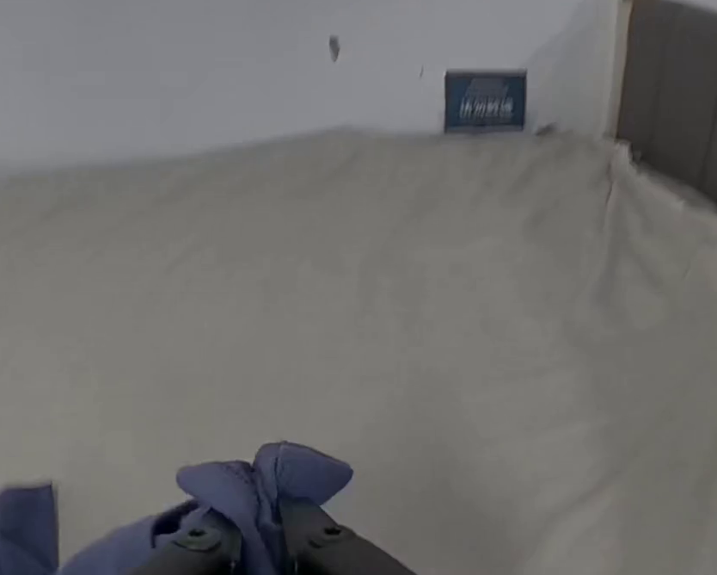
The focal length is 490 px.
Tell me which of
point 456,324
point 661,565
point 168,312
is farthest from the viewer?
point 168,312

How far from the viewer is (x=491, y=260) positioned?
1.855ft

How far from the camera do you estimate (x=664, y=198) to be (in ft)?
2.08

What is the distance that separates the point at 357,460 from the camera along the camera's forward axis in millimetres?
369

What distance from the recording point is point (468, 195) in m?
0.70

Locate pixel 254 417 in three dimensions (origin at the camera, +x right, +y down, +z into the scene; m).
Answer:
(-0.088, 0.112, 0.403)

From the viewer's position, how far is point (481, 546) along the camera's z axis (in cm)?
30.8

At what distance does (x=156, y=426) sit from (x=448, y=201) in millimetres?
494

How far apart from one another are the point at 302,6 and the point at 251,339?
708 mm

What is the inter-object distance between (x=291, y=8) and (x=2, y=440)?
0.88 metres

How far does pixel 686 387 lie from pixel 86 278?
70.0 centimetres

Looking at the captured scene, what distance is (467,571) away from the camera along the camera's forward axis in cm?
29.5

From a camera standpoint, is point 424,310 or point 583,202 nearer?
point 424,310

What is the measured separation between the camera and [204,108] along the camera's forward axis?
962 mm

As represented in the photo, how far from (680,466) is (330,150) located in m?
0.75

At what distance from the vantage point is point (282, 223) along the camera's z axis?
0.66 meters

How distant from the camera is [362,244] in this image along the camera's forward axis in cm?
61.0

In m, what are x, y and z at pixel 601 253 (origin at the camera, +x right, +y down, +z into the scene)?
(0.301, -0.041, 0.562)

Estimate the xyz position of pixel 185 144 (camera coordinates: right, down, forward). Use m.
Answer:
(-0.376, -0.322, 1.005)

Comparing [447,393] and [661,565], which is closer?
[661,565]

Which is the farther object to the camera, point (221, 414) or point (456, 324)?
point (456, 324)

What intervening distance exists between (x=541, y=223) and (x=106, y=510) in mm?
594

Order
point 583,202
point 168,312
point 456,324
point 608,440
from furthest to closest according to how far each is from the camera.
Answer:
point 583,202 > point 168,312 > point 456,324 > point 608,440
